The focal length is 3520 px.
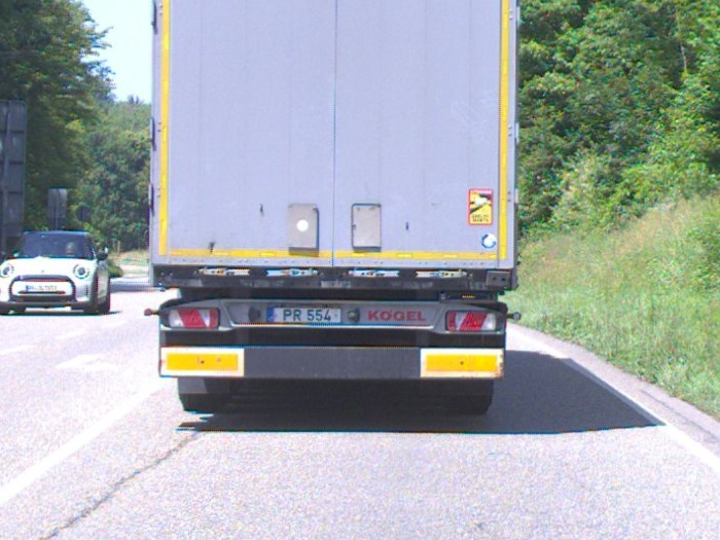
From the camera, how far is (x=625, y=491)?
1952 centimetres

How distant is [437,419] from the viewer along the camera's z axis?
85.9 feet

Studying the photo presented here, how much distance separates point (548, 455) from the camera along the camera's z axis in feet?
72.6

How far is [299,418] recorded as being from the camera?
26.3 m

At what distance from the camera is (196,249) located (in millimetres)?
23705

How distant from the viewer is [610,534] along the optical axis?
17.1m

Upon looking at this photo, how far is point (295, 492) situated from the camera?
19.1m

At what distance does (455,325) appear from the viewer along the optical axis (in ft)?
78.2

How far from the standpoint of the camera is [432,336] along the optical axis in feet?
83.7
